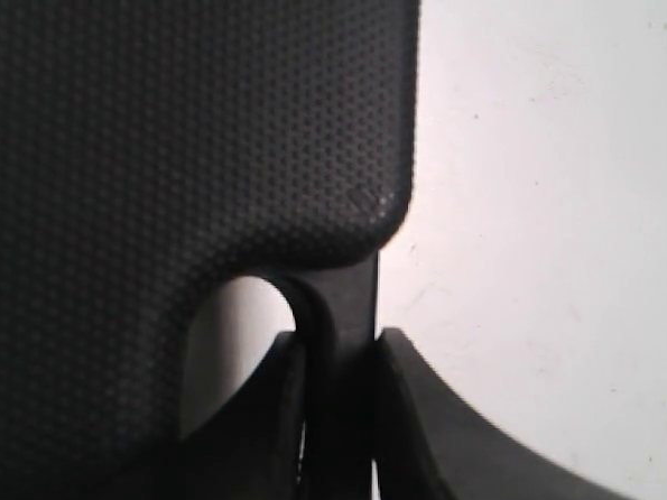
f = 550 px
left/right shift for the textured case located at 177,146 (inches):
left by 0.9
